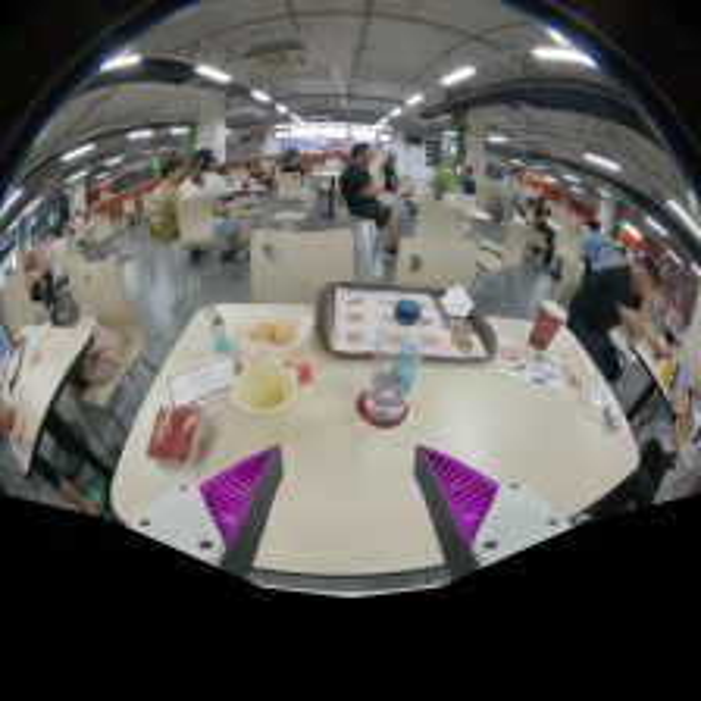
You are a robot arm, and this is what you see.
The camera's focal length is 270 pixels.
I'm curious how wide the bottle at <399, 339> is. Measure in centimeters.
The bottle at <399, 339>: about 5.4 centimeters.
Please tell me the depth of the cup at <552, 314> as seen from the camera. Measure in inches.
Looks like 21.9 inches.
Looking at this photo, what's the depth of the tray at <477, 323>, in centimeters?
I'd say 65.8 centimeters.
